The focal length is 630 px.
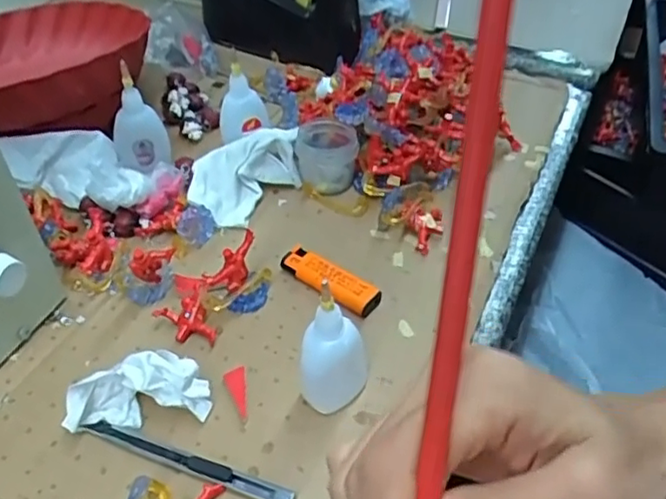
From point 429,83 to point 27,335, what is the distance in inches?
15.06

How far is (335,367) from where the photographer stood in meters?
0.37

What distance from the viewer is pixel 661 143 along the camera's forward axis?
2.457 ft

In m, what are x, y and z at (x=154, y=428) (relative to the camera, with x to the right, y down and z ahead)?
(-0.112, 0.112, 0.392)

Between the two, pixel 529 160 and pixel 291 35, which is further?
pixel 291 35

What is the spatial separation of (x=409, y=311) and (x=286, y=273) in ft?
0.33

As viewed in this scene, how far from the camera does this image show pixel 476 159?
0.485 ft

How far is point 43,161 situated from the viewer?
1.785ft

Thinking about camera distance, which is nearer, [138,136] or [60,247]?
[60,247]

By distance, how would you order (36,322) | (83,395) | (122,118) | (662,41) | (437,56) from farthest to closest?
1. (662,41)
2. (437,56)
3. (122,118)
4. (36,322)
5. (83,395)

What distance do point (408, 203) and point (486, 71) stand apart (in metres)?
0.37

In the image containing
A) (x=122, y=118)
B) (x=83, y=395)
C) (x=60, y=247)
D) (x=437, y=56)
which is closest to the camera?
(x=83, y=395)

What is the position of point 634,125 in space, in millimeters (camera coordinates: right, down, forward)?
(461, -189, 957)

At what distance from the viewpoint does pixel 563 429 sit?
17.6 cm

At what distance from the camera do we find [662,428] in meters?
0.22

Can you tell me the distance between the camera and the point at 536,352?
2.277 feet

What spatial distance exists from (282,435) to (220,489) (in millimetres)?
50

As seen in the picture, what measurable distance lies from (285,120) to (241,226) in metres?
0.16

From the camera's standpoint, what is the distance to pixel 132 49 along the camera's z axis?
1.887ft

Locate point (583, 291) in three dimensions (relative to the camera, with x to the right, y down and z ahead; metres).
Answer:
(0.320, 0.054, 0.799)

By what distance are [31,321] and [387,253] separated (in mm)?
268

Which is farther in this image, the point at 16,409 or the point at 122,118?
the point at 122,118

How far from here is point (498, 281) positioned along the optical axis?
48.6 cm
